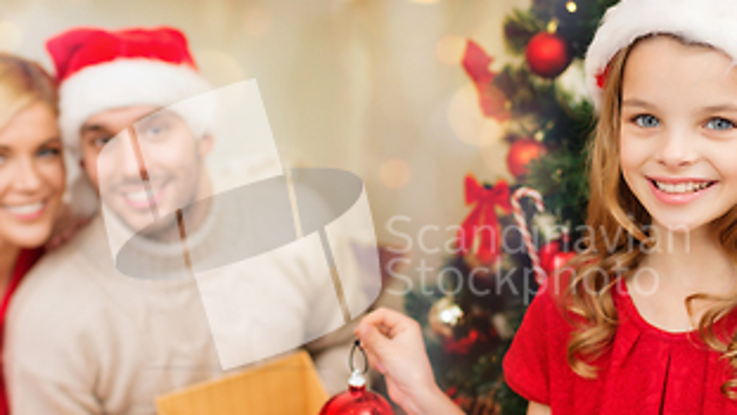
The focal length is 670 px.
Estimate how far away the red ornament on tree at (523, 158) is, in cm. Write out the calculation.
Edges: (540, 142), (510, 174)
True size ≈ 7.0 cm
Size in pixels = √((540 - 510)² + (174 - 142)²) = 44 px
Distance from the camera = focal length · true size / size in pixels = 670 · 7.0 / 44 = 106.6 cm
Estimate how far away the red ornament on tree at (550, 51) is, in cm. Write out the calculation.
Edges: (546, 31), (546, 78)
True size ≈ 7.2 cm
Size in pixels = 78 - 31 = 47 px
Distance from the camera = focal length · true size / size in pixels = 670 · 7.2 / 47 = 102.6 cm
